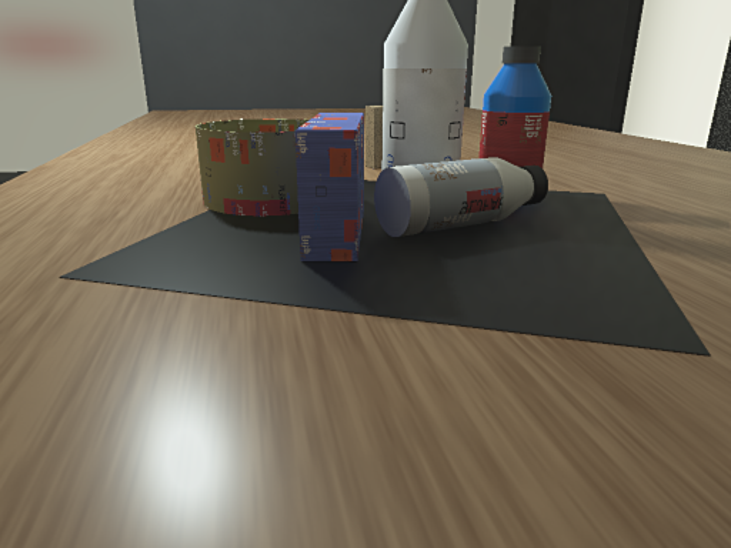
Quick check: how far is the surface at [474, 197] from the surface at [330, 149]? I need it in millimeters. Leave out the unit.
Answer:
117
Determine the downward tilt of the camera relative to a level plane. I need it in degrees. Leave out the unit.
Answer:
21
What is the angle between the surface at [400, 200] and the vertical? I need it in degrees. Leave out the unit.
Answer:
0
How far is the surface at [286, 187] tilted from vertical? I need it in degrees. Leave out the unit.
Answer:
0
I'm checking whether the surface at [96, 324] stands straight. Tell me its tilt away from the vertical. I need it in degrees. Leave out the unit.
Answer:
90
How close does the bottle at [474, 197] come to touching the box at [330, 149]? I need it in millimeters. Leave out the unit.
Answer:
9
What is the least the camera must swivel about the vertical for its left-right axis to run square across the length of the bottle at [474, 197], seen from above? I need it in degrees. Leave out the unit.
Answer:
61
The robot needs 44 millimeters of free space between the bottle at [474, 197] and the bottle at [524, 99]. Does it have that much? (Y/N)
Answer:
N.
